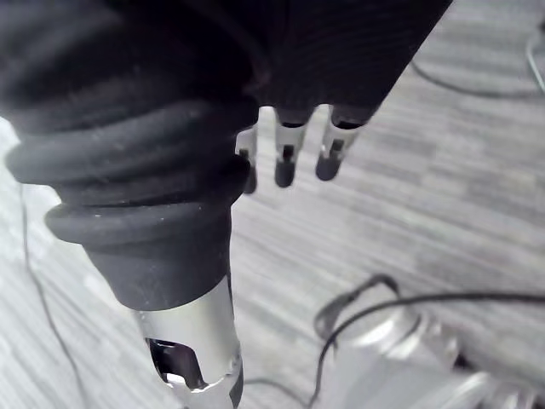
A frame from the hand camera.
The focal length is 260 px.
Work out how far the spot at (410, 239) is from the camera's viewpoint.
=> Approx. 0.56 meters.
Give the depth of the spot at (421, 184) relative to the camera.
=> Approx. 0.58 meters.
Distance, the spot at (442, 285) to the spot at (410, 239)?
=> Approx. 0.11 meters.
